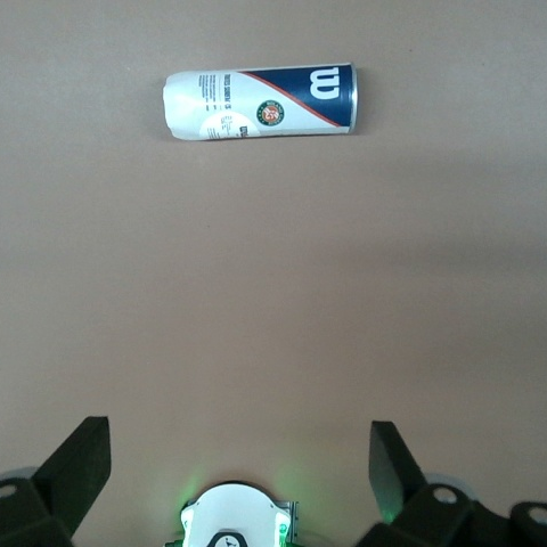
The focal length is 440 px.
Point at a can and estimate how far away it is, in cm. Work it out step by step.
Position in the image: (260, 103)
Edges: (163, 107), (357, 98)
Apparent span = √((357 − 163)² + (107 − 98)²) = 194 px
True span ≈ 21.1 cm
Depth = focal length × true span ÷ apparent span = 440 × 21.1 ÷ 194 = 47.9 cm
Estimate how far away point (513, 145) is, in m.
0.548
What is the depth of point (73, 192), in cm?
58.8
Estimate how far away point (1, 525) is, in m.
0.092
